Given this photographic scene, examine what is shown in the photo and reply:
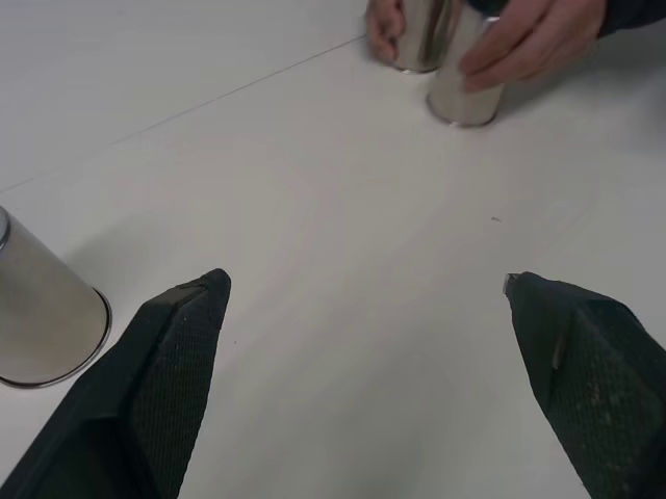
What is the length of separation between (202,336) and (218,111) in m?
0.28

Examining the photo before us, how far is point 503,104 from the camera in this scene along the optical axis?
342mm

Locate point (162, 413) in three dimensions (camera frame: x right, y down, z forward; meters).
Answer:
(-0.027, 0.026, 0.065)

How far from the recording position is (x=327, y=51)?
377mm

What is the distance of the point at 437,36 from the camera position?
336mm

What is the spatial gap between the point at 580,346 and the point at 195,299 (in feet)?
0.23

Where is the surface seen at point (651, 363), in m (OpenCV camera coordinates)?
(0.048, 0.017, 0.061)

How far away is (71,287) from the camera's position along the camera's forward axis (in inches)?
7.70

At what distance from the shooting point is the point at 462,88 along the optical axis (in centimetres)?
30.0

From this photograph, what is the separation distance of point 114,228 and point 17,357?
0.10 m

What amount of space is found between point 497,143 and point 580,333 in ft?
0.90

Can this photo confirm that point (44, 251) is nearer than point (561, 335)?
No

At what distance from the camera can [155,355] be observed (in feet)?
0.21

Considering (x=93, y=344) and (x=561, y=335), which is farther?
(x=93, y=344)

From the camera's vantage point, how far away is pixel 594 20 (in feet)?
0.88

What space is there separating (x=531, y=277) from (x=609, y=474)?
0.04 metres

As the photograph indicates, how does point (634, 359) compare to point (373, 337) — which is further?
point (373, 337)

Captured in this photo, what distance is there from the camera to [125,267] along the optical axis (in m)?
0.24

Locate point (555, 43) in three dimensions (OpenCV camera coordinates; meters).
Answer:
(0.142, -0.133, 0.258)

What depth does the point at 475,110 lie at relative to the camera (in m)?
0.31

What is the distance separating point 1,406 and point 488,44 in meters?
0.34
